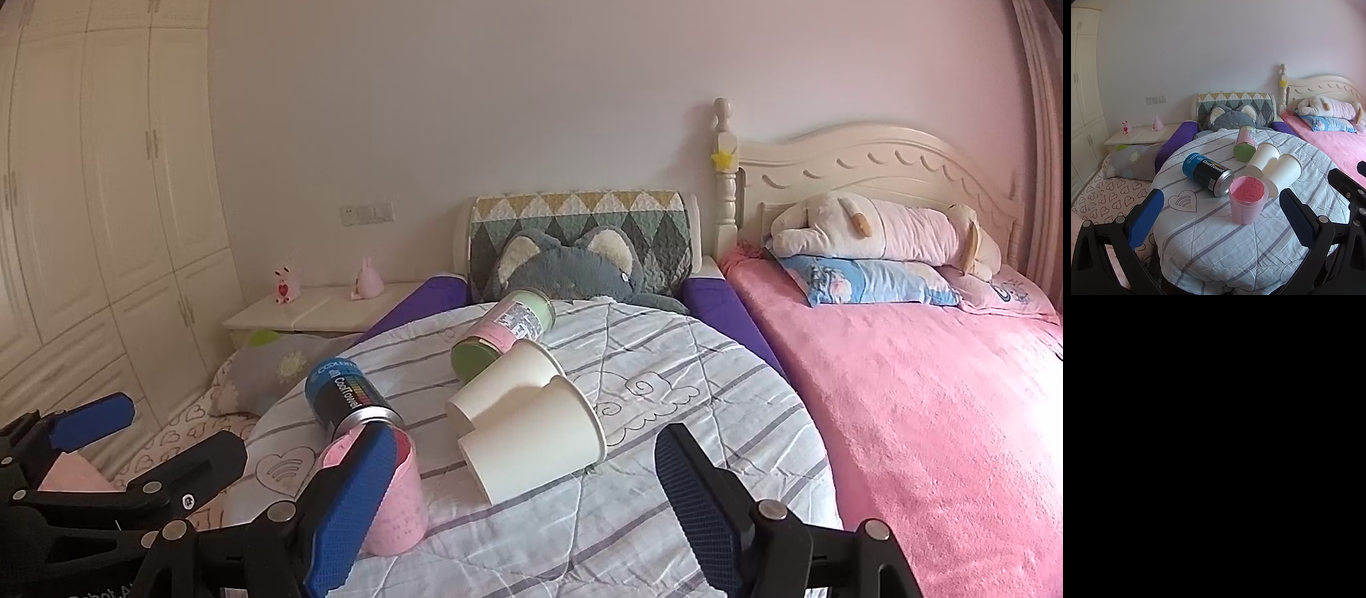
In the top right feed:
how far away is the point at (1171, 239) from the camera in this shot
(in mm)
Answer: 204 mm from the camera.
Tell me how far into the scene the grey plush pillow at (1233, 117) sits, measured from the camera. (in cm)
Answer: Approximately 104.9 cm.
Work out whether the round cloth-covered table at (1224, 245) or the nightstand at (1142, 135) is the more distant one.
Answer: The nightstand, by depth.
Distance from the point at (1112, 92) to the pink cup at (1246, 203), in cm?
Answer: 198.5 cm or so.
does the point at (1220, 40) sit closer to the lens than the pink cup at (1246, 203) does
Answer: nope
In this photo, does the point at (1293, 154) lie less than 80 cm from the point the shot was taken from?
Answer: yep
